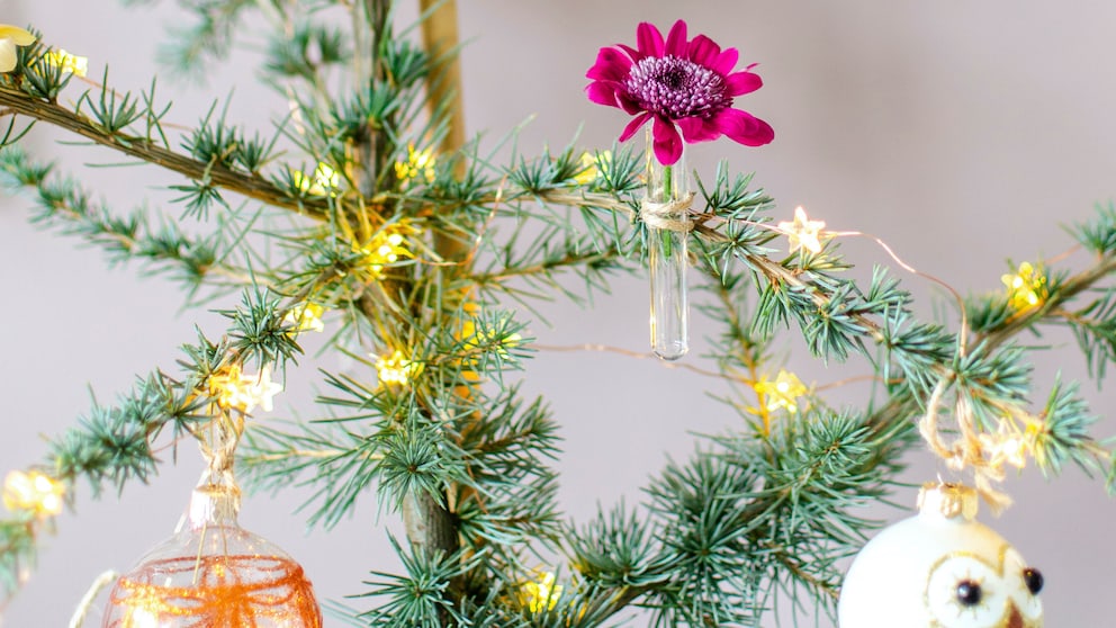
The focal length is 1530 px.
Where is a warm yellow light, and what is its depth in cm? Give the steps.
Pixel: (244, 389)
Edge pixels: (209, 387), (280, 392)
Apparent span = √((280 − 209)² + (392 − 387)²) = 71 px
Actual span ≈ 2.3 cm
Distance = focal length × actual span ÷ apparent span = 1530 × 2.3 ÷ 71 = 49.6 cm
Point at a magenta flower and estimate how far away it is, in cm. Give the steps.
Pixel: (677, 91)
Edge pixels: (596, 62), (774, 132)
Apparent span = √((774 − 596)² + (132 − 62)²) = 191 px
Actual span ≈ 6.2 cm
Distance = focal length × actual span ÷ apparent span = 1530 × 6.2 ÷ 191 = 49.7 cm
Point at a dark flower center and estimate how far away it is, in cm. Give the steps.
Pixel: (676, 88)
Edge pixels: (627, 78), (731, 98)
Apparent span = √((731 − 627)² + (98 − 78)²) = 106 px
Actual span ≈ 3.5 cm
Distance = focal length × actual span ÷ apparent span = 1530 × 3.5 ÷ 106 = 50.5 cm
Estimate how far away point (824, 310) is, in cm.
47.1
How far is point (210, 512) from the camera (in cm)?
51.0
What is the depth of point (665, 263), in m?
0.51
